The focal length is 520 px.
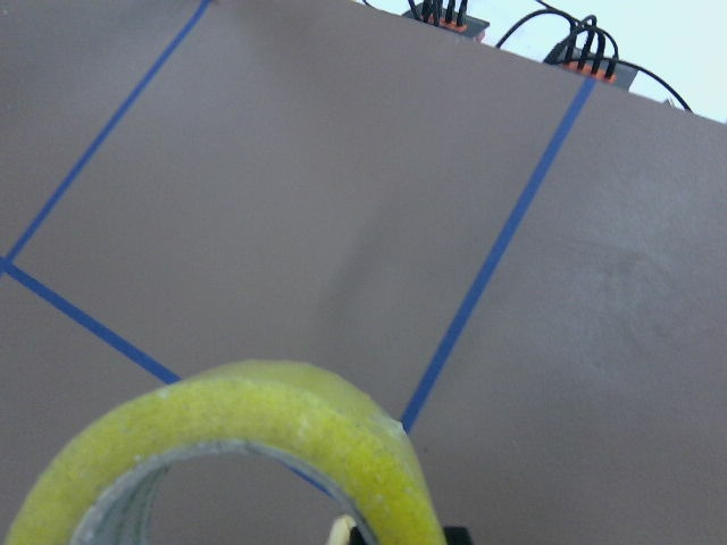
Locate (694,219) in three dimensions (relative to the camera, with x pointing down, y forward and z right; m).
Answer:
(-0.041, 0.420, 0.266)

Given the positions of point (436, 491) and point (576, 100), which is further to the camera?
point (576, 100)

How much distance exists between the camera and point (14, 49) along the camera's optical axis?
64.5cm

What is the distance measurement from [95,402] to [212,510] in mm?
143

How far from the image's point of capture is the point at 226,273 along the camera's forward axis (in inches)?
18.71

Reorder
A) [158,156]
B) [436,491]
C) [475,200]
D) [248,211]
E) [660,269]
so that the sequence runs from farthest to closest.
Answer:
[158,156], [248,211], [475,200], [660,269], [436,491]

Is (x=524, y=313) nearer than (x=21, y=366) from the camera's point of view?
Yes

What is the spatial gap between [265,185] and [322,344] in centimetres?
17.0

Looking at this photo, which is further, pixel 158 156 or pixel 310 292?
pixel 158 156

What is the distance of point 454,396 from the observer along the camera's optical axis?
1.313ft

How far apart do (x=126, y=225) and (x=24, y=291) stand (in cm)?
11.6

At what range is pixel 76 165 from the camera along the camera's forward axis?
1.822ft

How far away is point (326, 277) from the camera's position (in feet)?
1.50

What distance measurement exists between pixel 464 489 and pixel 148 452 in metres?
0.31

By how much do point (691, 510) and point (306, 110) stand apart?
461 millimetres

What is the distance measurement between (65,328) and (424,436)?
1.115ft

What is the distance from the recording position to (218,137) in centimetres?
53.5

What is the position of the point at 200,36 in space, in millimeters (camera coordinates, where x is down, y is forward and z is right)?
(-265, 594, -185)

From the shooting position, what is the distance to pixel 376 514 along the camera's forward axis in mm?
119

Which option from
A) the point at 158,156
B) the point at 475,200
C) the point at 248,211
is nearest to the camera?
the point at 475,200

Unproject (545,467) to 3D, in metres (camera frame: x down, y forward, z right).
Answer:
(0.140, 0.372, 0.129)

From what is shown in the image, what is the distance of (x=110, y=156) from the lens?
1.810ft

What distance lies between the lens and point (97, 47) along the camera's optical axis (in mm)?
619
